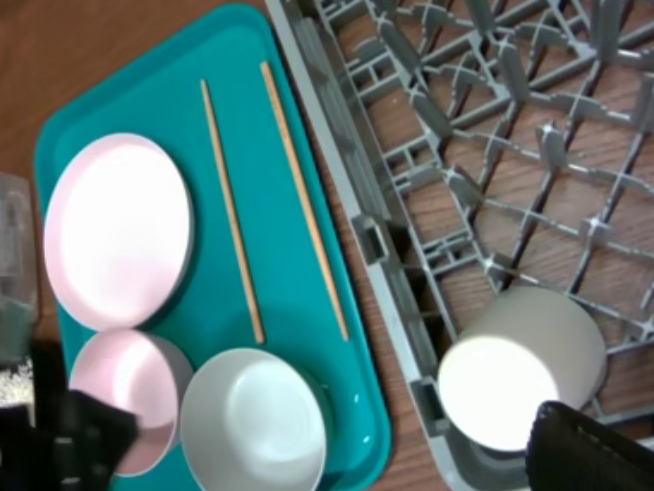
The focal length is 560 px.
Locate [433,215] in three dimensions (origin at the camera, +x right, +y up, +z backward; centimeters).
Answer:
(7.3, 2.1, -40.0)

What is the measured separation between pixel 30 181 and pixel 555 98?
0.522 meters

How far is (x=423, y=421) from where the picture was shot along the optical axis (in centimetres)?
29.9

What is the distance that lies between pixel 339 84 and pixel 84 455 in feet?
0.931

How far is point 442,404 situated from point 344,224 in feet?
0.544

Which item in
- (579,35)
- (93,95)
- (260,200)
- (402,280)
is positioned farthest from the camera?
(93,95)

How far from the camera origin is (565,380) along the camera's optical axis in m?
0.271

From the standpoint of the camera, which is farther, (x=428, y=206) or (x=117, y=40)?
(x=117, y=40)

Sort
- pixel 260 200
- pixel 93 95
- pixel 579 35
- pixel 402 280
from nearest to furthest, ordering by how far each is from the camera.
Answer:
1. pixel 402 280
2. pixel 579 35
3. pixel 260 200
4. pixel 93 95

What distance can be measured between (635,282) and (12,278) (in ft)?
1.745

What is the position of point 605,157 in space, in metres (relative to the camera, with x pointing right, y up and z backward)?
(0.170, 0.055, -0.364)

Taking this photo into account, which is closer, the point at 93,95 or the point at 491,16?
the point at 491,16

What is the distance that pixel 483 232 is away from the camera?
38.8 cm

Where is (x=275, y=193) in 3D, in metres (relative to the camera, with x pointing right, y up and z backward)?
(-0.043, 0.043, -0.456)

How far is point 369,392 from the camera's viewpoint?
16.22 inches

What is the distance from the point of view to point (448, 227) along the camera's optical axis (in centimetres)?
39.5

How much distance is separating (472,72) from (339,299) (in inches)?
7.29

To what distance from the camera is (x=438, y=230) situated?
39.9 cm

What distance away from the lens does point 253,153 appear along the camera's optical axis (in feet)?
1.537

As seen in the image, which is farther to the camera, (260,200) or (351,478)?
(260,200)

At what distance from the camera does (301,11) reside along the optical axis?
0.409 metres

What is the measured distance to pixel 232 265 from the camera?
1.537 feet

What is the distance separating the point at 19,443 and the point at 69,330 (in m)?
0.270
